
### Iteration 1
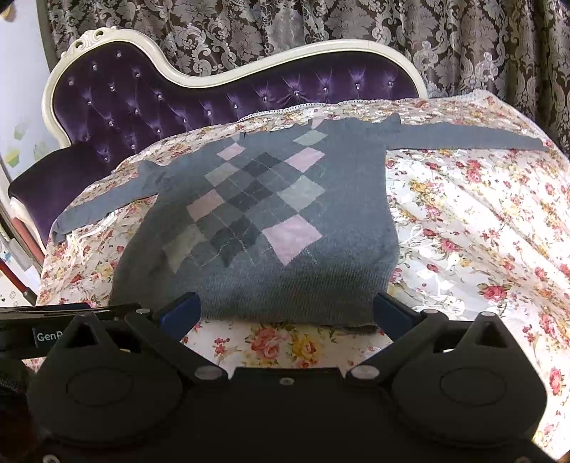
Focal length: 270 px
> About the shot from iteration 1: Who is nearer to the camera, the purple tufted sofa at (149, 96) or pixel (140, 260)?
pixel (140, 260)

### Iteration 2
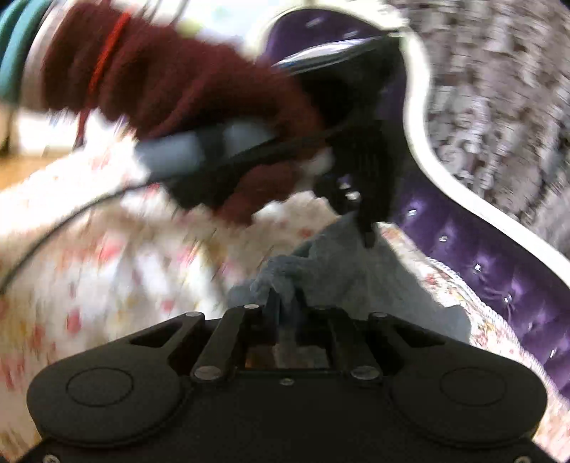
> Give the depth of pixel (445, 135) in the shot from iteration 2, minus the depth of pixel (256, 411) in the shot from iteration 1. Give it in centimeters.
46
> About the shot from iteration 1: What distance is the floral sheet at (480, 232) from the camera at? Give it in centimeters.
29
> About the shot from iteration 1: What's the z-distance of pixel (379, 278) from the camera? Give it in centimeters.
22
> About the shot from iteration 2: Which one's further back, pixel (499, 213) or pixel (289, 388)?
pixel (499, 213)
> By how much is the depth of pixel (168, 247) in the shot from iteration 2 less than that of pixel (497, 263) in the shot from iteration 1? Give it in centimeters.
5
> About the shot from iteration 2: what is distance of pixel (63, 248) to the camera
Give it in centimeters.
14
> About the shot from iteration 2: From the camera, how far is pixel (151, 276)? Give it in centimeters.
17
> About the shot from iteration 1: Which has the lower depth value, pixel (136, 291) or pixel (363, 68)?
pixel (136, 291)
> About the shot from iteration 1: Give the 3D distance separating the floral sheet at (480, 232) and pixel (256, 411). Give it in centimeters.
36
